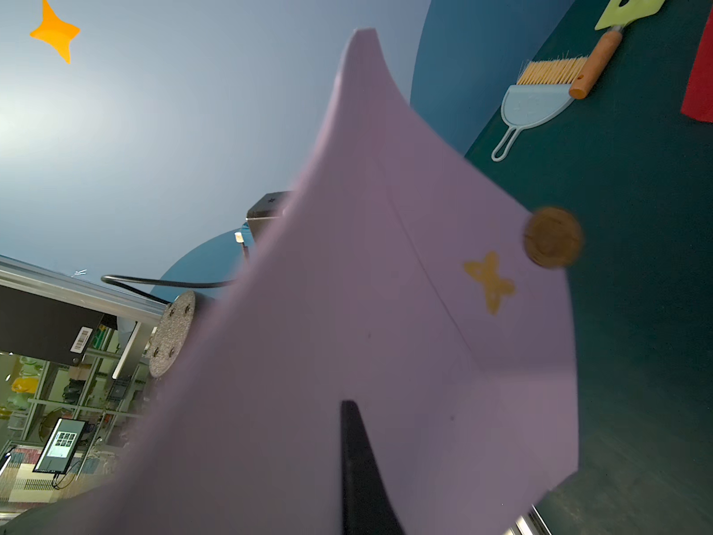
Which is further into the scene, pixel (x=316, y=500) or pixel (x=70, y=42)?
A: pixel (x=316, y=500) B: pixel (x=70, y=42)
=> B
Which is further into the scene, pixel (x=78, y=53) or pixel (x=144, y=160)?
A: pixel (x=78, y=53) B: pixel (x=144, y=160)
=> B
Which is further into the scene, pixel (x=6, y=223) or pixel (x=612, y=175)?
A: pixel (x=6, y=223) B: pixel (x=612, y=175)
=> A
Distance, pixel (x=78, y=53) to pixel (x=220, y=49)?
A: 12.3 in B: 7.5 in
=> B
What's the camera's distance to pixel (x=220, y=49)?
A: 16.1 in B: 8.6 in
=> A
Straight-line distance, pixel (x=144, y=160) to pixel (x=6, y=223)?
A: 21.8 in B: 10.3 in
=> B
